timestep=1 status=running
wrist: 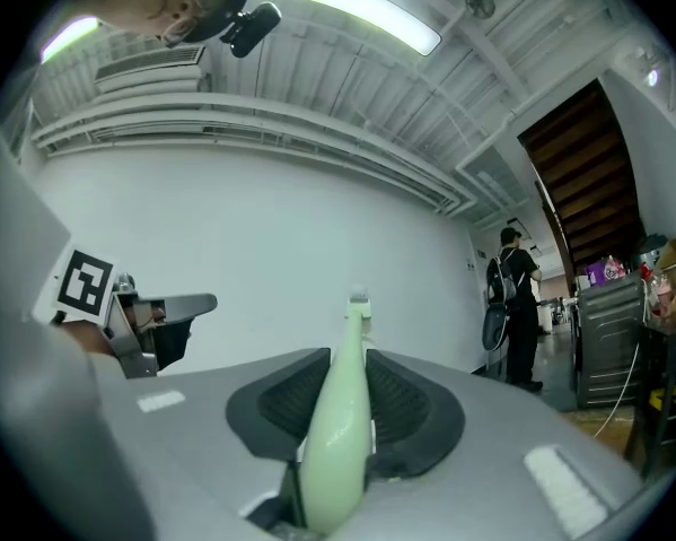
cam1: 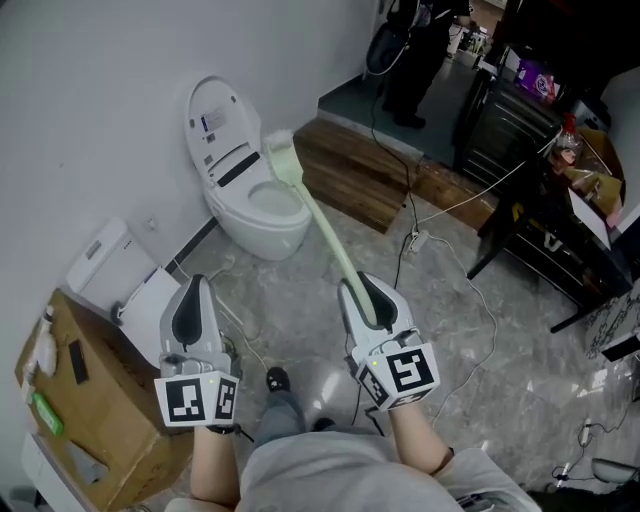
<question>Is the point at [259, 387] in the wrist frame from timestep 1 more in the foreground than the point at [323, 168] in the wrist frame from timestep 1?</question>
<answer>yes</answer>
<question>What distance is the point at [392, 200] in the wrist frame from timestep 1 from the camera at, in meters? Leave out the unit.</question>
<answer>1.78</answer>
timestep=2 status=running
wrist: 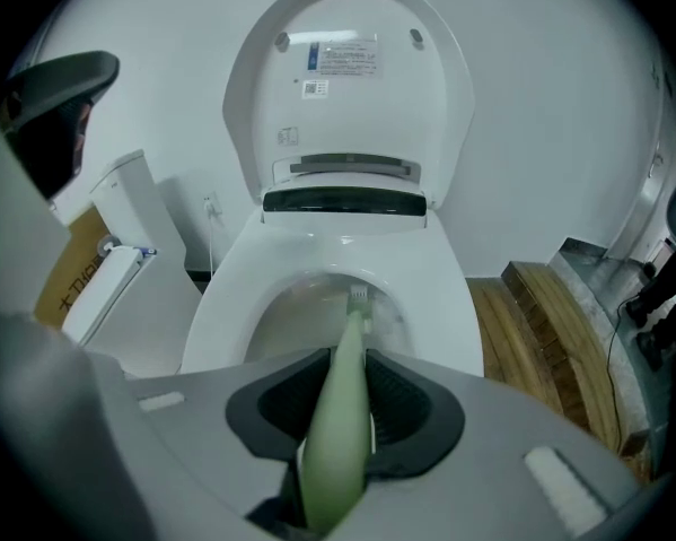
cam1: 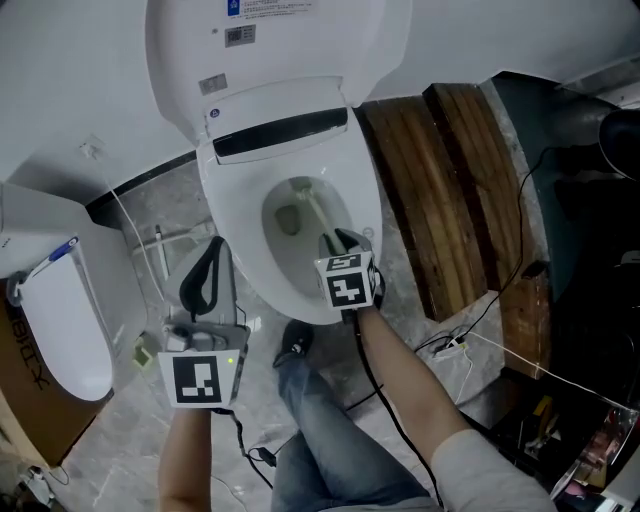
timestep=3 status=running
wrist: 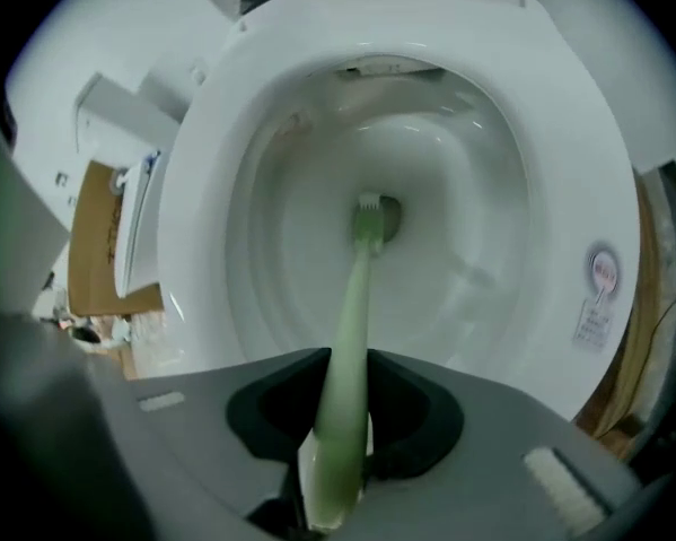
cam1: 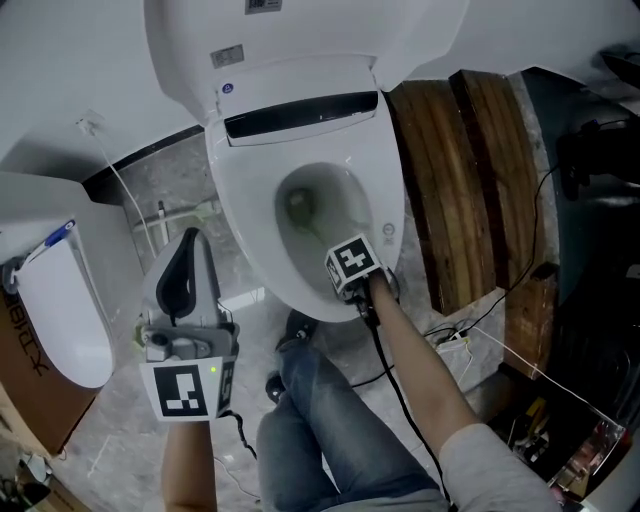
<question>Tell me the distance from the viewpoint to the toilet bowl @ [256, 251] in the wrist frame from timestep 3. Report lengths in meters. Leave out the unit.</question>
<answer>0.20</answer>
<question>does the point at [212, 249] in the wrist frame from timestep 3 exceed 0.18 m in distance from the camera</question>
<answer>no</answer>
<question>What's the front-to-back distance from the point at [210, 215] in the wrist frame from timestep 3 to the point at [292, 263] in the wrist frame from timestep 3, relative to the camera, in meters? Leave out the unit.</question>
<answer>0.13</answer>
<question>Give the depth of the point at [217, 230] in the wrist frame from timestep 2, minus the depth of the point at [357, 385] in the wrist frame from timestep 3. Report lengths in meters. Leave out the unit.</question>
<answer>0.51</answer>
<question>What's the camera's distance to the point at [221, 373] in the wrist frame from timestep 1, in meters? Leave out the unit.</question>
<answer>0.06</answer>
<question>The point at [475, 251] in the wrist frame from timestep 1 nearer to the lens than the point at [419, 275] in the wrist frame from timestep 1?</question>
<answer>no</answer>
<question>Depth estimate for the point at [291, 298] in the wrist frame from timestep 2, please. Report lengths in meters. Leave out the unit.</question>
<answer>0.38</answer>
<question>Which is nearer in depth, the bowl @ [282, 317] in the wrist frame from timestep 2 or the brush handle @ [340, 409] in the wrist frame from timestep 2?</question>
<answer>brush handle</answer>
